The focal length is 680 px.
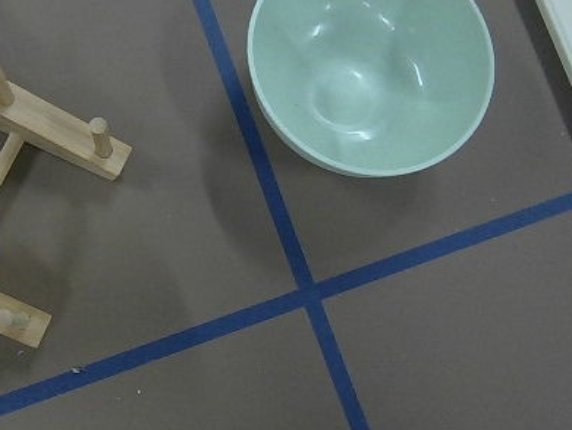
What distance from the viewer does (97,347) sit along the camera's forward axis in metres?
0.364

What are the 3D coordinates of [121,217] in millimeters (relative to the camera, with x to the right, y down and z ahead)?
(-93, 2, 379)

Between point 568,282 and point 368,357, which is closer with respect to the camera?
point 368,357

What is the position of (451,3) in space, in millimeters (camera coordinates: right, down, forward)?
(91, -117, 384)

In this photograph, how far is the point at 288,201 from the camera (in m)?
0.399

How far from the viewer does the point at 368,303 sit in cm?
39.8

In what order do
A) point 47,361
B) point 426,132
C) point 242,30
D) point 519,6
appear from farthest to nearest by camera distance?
point 519,6 > point 242,30 > point 426,132 > point 47,361

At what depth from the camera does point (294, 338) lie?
386 mm

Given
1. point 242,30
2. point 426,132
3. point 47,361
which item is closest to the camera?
point 47,361

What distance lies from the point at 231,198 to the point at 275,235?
3.3cm

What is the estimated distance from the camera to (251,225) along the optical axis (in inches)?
15.47

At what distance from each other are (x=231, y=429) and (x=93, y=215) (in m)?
0.140

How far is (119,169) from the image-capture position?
36.8cm

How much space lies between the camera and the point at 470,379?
1.314 feet

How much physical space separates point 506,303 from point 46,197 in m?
0.273

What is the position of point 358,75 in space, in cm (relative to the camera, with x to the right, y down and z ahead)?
(4.2, -8.2, 40.7)

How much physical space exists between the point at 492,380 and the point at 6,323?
269mm

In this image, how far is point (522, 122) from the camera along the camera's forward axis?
0.437m

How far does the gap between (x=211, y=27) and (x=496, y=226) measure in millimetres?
209

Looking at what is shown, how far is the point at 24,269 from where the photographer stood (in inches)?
14.32

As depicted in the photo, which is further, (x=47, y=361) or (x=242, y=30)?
(x=242, y=30)

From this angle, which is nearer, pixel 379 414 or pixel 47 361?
pixel 47 361

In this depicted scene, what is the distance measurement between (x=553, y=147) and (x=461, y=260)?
96 millimetres
